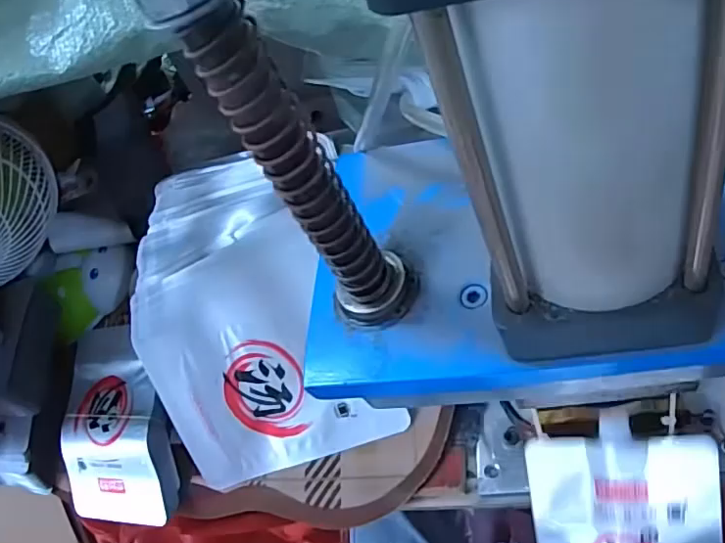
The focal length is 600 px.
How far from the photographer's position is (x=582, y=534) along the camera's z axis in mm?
347

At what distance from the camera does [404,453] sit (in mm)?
446

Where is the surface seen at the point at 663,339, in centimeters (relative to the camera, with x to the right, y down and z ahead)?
(10.3, 2.4, 18.7)

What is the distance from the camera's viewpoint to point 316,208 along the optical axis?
7.52 inches

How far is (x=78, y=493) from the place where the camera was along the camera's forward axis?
533mm

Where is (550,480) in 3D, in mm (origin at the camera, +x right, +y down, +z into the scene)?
(117, 137, 361)

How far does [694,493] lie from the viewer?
29.5 centimetres

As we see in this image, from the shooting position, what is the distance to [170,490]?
1.641 ft

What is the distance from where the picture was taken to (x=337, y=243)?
0.686 ft

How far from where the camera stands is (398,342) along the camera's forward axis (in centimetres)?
22.7

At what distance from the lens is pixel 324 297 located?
248mm
